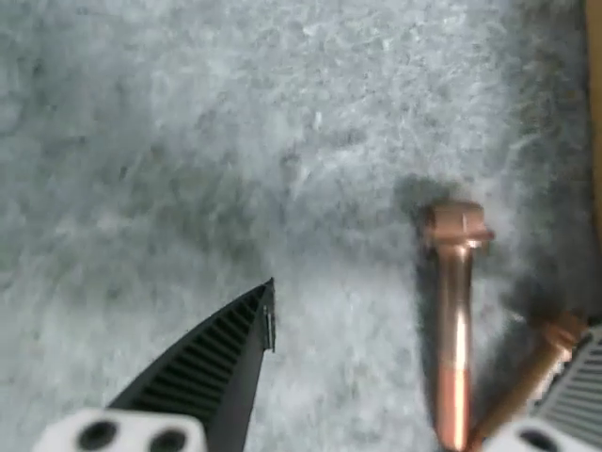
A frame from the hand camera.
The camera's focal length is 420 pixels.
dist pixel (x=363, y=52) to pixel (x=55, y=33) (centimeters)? 9.1 cm
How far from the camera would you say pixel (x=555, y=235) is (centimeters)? 13.1 cm
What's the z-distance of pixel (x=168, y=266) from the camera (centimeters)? 13.2 cm
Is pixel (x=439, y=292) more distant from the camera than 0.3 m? nope
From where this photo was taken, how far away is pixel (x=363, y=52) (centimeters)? 12.6 cm
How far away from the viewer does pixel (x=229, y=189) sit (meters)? 0.130 m
